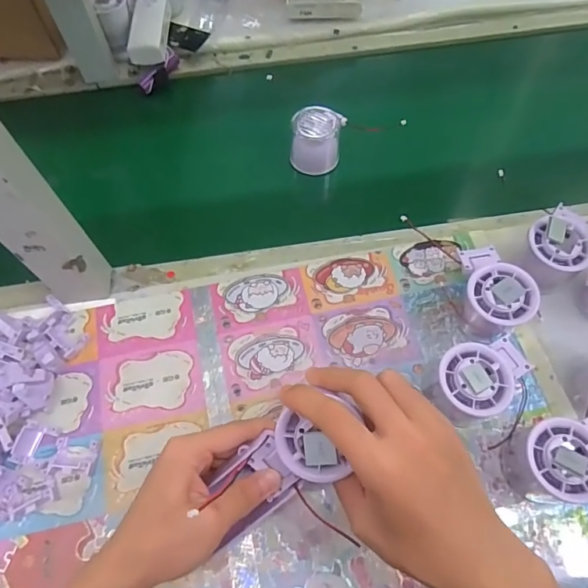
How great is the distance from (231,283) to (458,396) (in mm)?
232

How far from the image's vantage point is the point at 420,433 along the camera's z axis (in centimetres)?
26.3

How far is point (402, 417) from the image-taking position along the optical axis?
0.883 ft

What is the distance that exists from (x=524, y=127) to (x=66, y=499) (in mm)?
901

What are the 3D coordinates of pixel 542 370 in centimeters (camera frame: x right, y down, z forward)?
(22.6, 6.9, 41.5)

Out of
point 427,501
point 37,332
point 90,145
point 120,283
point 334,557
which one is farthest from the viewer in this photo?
point 90,145

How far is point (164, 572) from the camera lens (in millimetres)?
273

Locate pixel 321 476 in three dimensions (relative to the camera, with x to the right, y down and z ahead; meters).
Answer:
(0.018, 0.119, 0.298)

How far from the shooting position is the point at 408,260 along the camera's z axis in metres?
0.465

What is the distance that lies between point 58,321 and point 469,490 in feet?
1.212

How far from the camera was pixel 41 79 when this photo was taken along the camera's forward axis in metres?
0.614

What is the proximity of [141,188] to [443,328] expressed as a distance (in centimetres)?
47.1

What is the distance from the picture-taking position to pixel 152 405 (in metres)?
0.403

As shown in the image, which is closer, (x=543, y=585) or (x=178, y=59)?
(x=543, y=585)

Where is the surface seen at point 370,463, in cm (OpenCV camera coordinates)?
(4.3, 9.4, 25.3)

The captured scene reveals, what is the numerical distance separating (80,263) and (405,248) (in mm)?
311

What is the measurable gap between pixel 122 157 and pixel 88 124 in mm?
57

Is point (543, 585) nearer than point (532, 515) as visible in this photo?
Yes

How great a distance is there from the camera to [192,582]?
346 mm

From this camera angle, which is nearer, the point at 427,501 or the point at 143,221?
the point at 427,501

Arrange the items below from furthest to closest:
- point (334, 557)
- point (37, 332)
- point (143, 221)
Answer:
point (143, 221), point (37, 332), point (334, 557)

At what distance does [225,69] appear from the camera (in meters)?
0.626

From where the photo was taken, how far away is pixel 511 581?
0.239 meters
